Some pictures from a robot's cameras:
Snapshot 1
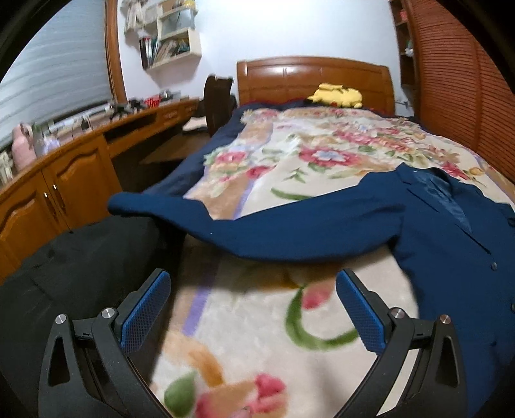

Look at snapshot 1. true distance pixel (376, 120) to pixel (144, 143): 151 cm
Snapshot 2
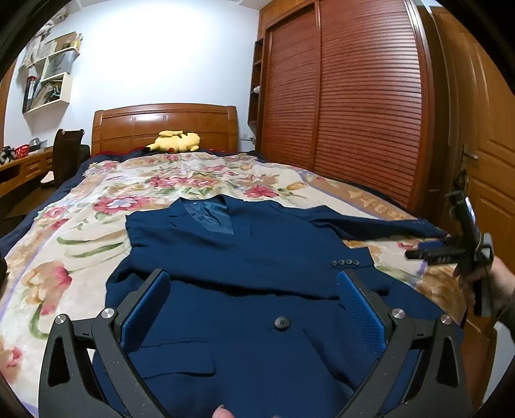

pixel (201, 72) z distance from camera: 152 cm
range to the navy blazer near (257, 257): 34 cm
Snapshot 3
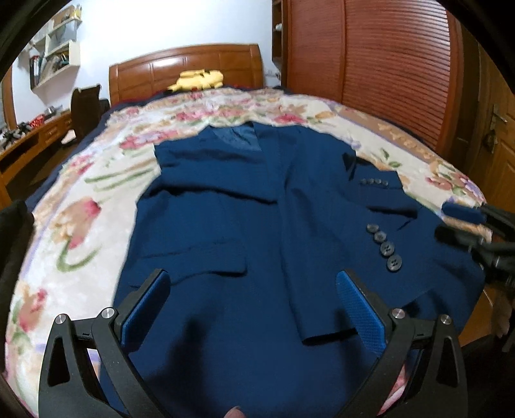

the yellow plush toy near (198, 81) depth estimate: 127 cm
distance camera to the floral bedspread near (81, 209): 28 cm
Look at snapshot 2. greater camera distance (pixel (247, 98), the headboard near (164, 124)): Pixel (247, 98)
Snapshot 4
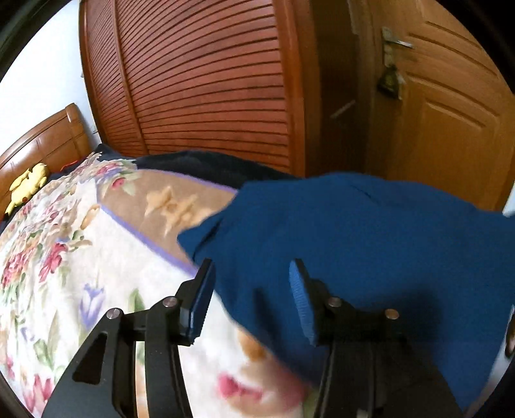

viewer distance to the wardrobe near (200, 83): 39 cm
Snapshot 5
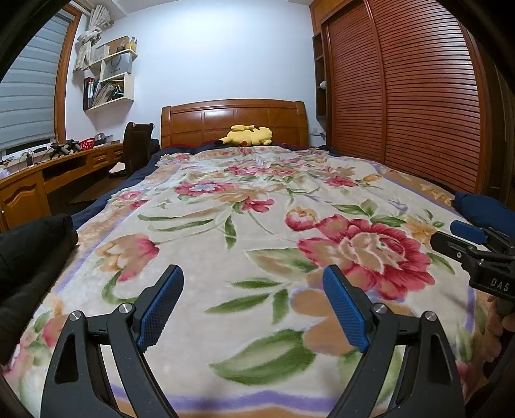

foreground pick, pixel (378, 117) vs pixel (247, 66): Pixel (378, 117)
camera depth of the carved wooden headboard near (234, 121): 169 cm
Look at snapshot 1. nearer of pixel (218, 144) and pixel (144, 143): Pixel (218, 144)
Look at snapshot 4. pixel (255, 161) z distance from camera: 46 cm
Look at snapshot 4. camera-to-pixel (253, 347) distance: 17 cm
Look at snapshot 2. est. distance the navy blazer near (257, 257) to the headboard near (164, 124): 168 cm
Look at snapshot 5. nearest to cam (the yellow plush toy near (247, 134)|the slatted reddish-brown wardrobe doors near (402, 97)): The slatted reddish-brown wardrobe doors
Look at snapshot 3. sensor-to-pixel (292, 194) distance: 26 cm
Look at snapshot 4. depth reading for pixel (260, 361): 16 cm
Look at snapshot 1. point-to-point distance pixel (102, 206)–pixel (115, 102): 93 cm
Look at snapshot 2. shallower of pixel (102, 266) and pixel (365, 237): Pixel (102, 266)
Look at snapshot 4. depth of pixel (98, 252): 31 cm
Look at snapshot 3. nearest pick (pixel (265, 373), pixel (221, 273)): Pixel (265, 373)
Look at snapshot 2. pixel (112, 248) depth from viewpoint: 34 cm
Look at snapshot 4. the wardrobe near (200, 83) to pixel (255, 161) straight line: 24 cm
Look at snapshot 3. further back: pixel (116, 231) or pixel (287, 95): Pixel (287, 95)
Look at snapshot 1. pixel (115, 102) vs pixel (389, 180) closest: Pixel (389, 180)
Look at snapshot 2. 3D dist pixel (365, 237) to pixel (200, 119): 173 cm
